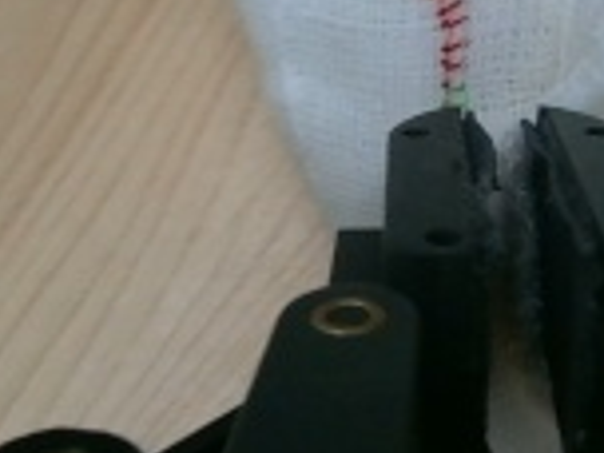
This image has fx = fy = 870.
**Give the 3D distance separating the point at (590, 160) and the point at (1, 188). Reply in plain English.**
The distance from the point at (590, 160) to the point at (1, 188) is 10.6 centimetres.

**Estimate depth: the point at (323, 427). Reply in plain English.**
The depth of the point at (323, 427) is 6.4 centimetres.

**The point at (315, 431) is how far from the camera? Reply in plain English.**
The scene depth at the point at (315, 431) is 6.4 centimetres.

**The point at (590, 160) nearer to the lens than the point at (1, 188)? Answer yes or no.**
yes

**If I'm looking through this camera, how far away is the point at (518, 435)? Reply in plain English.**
The point at (518, 435) has a depth from the camera of 8.9 centimetres.

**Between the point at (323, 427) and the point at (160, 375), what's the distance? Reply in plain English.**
The point at (323, 427) and the point at (160, 375) sit about 7.5 centimetres from each other.

